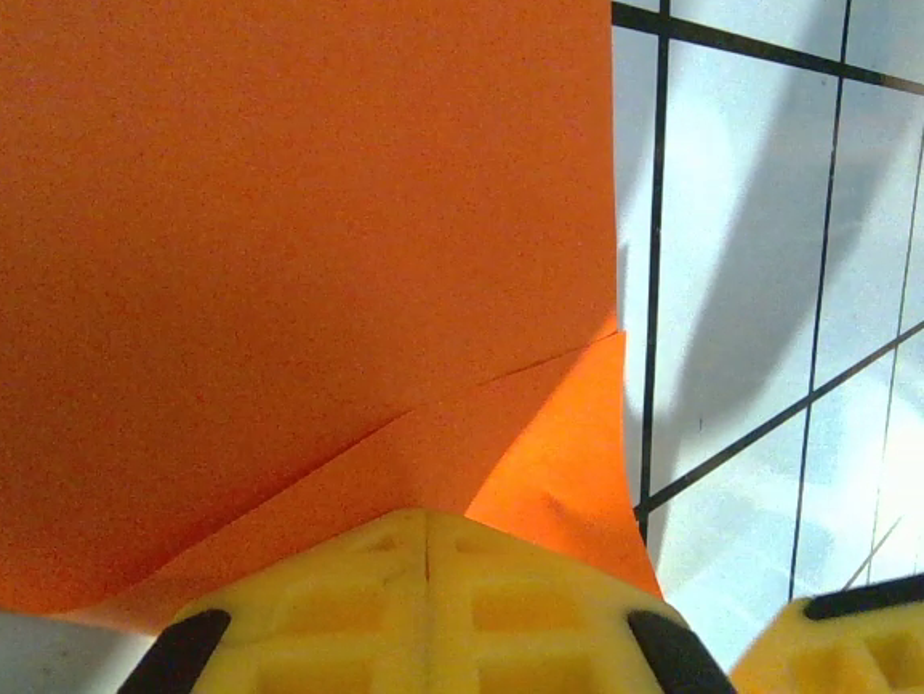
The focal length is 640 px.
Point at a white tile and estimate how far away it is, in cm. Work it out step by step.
Position in the image: (748, 156)
Endpoints: (728, 444), (754, 61)
Span in pixels = sqrt((754 - 728)^2 + (444 - 61)^2) = 384 px
Physical span ≈ 9.5 cm
Distance = focal length * physical span / span in pixels = 640 * 9.5 / 384 = 15.8 cm
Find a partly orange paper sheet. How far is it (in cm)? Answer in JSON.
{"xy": [257, 278], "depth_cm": 7.3}
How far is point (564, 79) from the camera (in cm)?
10.2
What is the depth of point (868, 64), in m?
0.196
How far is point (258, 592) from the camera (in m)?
0.068
